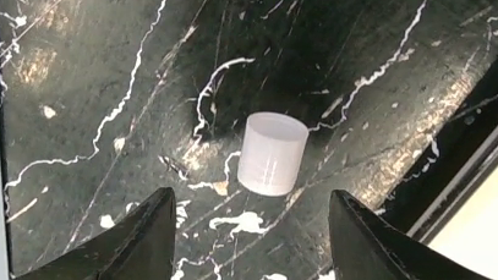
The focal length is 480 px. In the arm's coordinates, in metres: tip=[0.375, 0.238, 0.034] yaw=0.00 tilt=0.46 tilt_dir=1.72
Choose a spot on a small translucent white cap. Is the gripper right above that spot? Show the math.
Small translucent white cap: pixel (272, 153)
Where the gripper would land: (254, 191)
Offset right in the image ≈ 0.006 m
Offset up in the image ≈ 0.013 m
Image right, in the arm's axes = (cos(yaw), sin(yaw)) = (cos(0.00), sin(0.00)) = (1.000, 0.000)
Image up, in the arm's axes = (-sin(yaw), cos(yaw)) = (0.000, 1.000)
Move = offset right × image right + offset up × image up = 0.006 × (1.000, 0.000) + 0.013 × (0.000, 1.000) = (0.006, 0.013) m
Goal = tip + move = (0.375, 0.238) + (0.006, 0.013) = (0.381, 0.251) m
Distance to move = √(0.006² + 0.013²) = 0.014 m
Lined up (within 0.02 m)? 0.014 < 0.02, so yes
